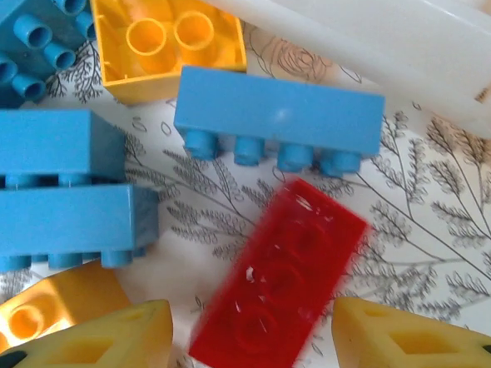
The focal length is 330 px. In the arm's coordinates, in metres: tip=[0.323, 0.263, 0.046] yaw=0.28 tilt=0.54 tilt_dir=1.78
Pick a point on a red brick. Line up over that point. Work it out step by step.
Red brick: at (280, 282)
Spot straight below the gripper: (252, 312)
Offset right in the picture ~ 0.008 m
Offset up in the picture ~ 0.008 m
Picture right, in the arm's axes = (cos(yaw), sin(yaw)) = (cos(0.28), sin(0.28)) = (0.961, 0.276)
Picture up, in the arm's axes = (-sin(yaw), cos(yaw)) = (-0.276, 0.961)
Move = offset right * picture right + offset up * picture up = 0.008 * (0.961, 0.276) + 0.008 * (-0.276, 0.961) = (0.005, 0.010) m
New position = tip + move = (0.323, 0.263) + (0.005, 0.010) = (0.328, 0.273) m
Length of the move = sqrt(0.005**2 + 0.010**2) = 0.011 m
Already lined up (within 0.02 m)? 0.011 < 0.02, so yes
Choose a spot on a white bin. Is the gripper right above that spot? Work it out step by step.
White bin: at (379, 32)
Spot straight below the gripper: (252, 312)
Offset right in the picture ~ 0.039 m
Offset up in the picture ~ 0.082 m
Picture right, in the arm's axes = (cos(yaw), sin(yaw)) = (cos(0.28), sin(0.28)) = (0.961, 0.276)
Picture up, in the arm's axes = (-sin(yaw), cos(yaw)) = (-0.276, 0.961)
Move = offset right * picture right + offset up * picture up = 0.039 * (0.961, 0.276) + 0.082 * (-0.276, 0.961) = (0.015, 0.090) m
New position = tip + move = (0.323, 0.263) + (0.015, 0.090) = (0.338, 0.353) m
Length of the move = sqrt(0.015**2 + 0.090**2) = 0.091 m
Lined up (within 0.02 m)? 0.091 >= 0.02, so no
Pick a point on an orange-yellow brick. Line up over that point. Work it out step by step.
Orange-yellow brick: at (170, 43)
Spot straight below the gripper: (252, 312)
Offset right in the picture ~ -0.026 m
Offset up in the picture ~ 0.088 m
Picture right, in the arm's axes = (cos(yaw), sin(yaw)) = (cos(0.28), sin(0.28)) = (0.961, 0.276)
Picture up, in the arm's axes = (-sin(yaw), cos(yaw)) = (-0.276, 0.961)
Move = offset right * picture right + offset up * picture up = -0.026 * (0.961, 0.276) + 0.088 * (-0.276, 0.961) = (-0.049, 0.077) m
New position = tip + move = (0.323, 0.263) + (-0.049, 0.077) = (0.274, 0.340) m
Length of the move = sqrt((-0.049)**2 + 0.077**2) = 0.091 m
Already lined up (within 0.02 m)? 0.091 >= 0.02, so no
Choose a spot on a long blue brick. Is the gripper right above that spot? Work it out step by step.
Long blue brick: at (279, 111)
Spot straight below the gripper: (252, 312)
Offset right in the picture ~ 0.009 m
Offset up in the picture ~ 0.059 m
Picture right, in the arm's axes = (cos(yaw), sin(yaw)) = (cos(0.28), sin(0.28)) = (0.961, 0.276)
Picture up, in the arm's axes = (-sin(yaw), cos(yaw)) = (-0.276, 0.961)
Move = offset right * picture right + offset up * picture up = 0.009 * (0.961, 0.276) + 0.059 * (-0.276, 0.961) = (-0.008, 0.059) m
New position = tip + move = (0.323, 0.263) + (-0.008, 0.059) = (0.315, 0.322) m
Length of the move = sqrt((-0.008)**2 + 0.059**2) = 0.060 m
Lined up (within 0.02 m)? 0.060 >= 0.02, so no
